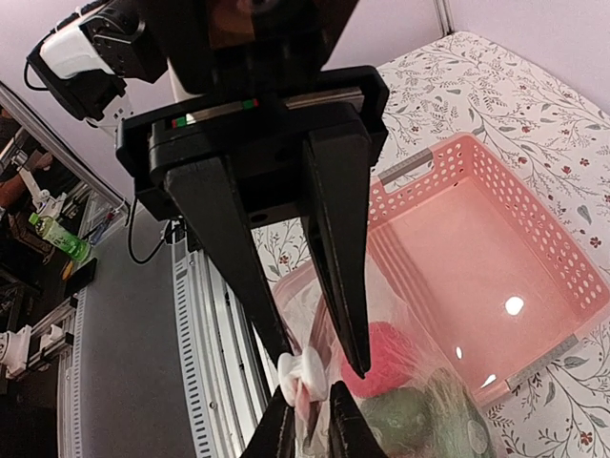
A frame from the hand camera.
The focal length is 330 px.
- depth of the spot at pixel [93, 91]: 33.1 centimeters
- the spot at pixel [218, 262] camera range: 9.2 centimeters
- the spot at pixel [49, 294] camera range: 259.3 centimeters
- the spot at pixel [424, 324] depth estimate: 35.9 centimeters
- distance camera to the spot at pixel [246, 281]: 9.3 centimeters
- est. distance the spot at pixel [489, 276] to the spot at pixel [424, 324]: 10.2 centimeters
